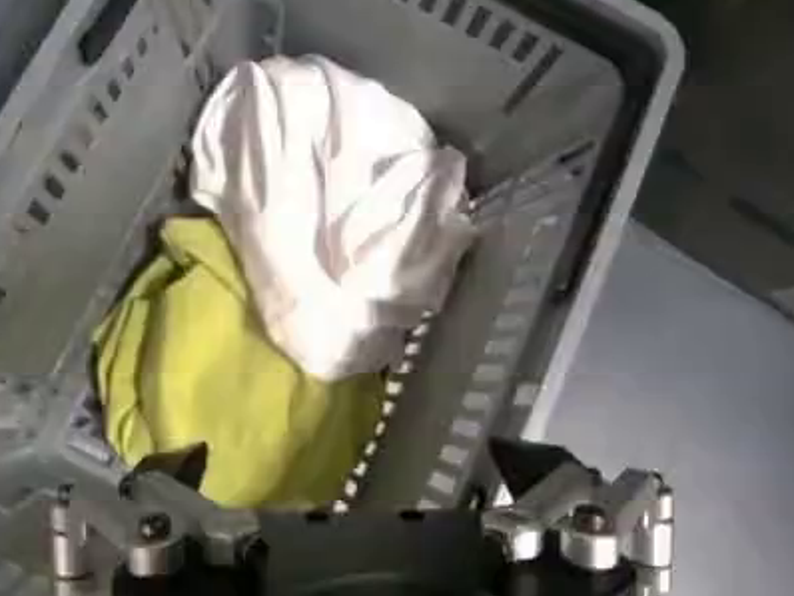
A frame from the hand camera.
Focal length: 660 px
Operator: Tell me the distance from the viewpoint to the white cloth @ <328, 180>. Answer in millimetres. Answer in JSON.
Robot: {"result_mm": 459}
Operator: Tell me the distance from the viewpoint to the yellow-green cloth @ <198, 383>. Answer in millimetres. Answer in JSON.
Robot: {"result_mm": 465}
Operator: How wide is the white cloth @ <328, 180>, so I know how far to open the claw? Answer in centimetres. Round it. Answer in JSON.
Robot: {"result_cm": 23}
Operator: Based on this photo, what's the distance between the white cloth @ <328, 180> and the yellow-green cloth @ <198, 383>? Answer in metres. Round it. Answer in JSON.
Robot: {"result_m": 0.17}
